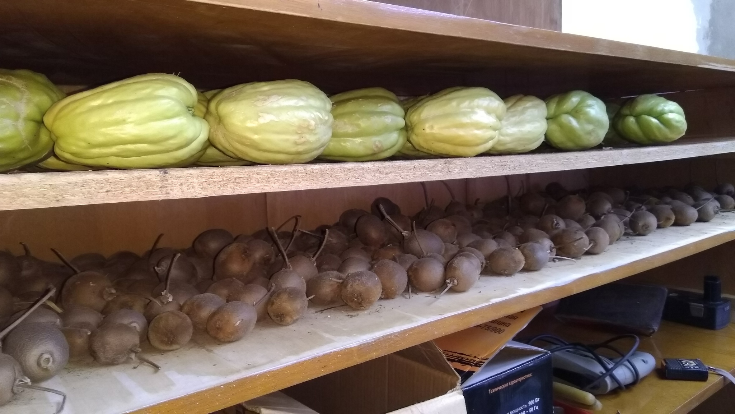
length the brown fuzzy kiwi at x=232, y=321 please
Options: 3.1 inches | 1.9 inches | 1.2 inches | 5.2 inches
1.9 inches

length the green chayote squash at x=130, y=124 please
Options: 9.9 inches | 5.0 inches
5.0 inches

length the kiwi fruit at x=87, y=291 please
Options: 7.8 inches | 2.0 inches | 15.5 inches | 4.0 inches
2.0 inches

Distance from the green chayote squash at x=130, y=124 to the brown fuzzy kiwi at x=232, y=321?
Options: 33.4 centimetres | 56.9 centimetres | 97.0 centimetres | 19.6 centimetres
19.6 centimetres

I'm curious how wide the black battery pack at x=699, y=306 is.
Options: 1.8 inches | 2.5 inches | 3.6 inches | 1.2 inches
3.6 inches

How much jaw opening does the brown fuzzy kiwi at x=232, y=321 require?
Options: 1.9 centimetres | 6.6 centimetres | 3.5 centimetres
3.5 centimetres

